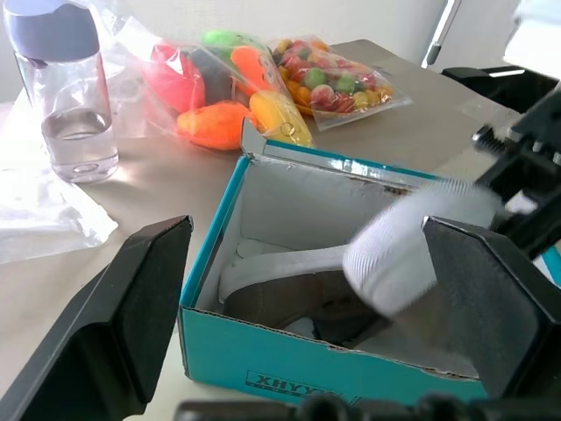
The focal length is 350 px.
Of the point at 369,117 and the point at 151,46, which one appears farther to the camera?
the point at 369,117

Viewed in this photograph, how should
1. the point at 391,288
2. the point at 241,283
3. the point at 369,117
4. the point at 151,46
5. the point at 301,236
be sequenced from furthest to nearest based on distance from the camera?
the point at 369,117 → the point at 151,46 → the point at 301,236 → the point at 241,283 → the point at 391,288

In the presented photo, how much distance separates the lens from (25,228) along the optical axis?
243mm

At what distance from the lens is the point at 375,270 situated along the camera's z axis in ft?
0.493

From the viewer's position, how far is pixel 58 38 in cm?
23.5

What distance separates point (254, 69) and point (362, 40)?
461 millimetres

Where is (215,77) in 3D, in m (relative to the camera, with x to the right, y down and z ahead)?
(-0.068, -0.138, 0.355)

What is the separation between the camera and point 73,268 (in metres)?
0.240

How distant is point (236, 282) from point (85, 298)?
142mm

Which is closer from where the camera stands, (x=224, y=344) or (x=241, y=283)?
(x=224, y=344)

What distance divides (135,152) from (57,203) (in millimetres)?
93

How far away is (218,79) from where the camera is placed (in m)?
0.357

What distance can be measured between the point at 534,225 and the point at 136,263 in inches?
6.42

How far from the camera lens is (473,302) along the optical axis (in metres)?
0.077

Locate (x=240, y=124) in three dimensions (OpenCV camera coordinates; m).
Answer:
(-0.040, -0.086, 0.342)

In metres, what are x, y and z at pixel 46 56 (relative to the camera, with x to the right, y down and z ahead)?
(-0.162, -0.107, 0.235)

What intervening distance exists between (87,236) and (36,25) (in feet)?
0.474

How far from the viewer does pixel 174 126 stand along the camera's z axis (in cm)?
34.0

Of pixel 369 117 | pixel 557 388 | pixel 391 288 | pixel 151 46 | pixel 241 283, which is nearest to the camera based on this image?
pixel 557 388

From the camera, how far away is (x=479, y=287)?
0.248ft

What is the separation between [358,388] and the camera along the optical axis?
172mm

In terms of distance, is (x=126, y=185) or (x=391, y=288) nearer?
(x=391, y=288)

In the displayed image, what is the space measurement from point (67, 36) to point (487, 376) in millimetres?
299
